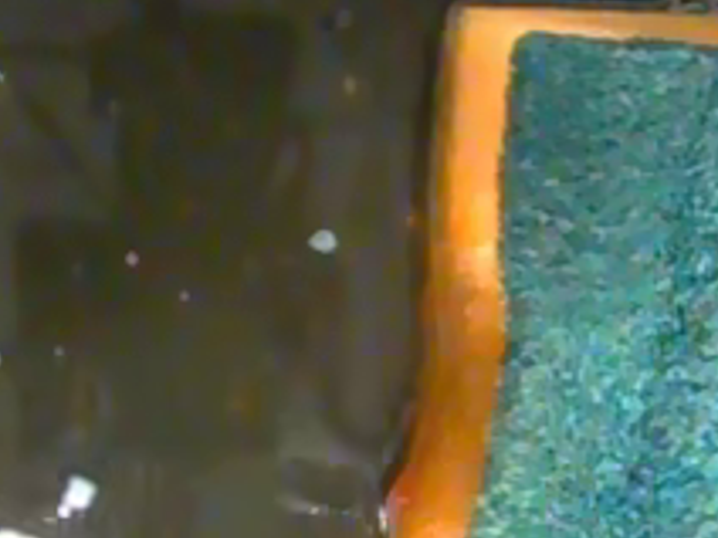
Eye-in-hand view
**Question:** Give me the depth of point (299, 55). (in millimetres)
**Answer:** The camera is 157 millimetres from point (299, 55).

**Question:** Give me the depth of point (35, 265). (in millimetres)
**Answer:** The camera is 156 millimetres from point (35, 265).

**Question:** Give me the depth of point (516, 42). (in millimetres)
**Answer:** The camera is 137 millimetres from point (516, 42).

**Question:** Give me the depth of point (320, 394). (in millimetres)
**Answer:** The camera is 166 millimetres from point (320, 394).

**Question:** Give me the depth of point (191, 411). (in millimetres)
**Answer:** The camera is 163 millimetres from point (191, 411).

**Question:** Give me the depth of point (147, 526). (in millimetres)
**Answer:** The camera is 165 millimetres from point (147, 526).

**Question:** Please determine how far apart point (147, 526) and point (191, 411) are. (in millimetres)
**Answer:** About 20 millimetres apart.

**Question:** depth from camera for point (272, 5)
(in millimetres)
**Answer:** I'd say 155 millimetres.

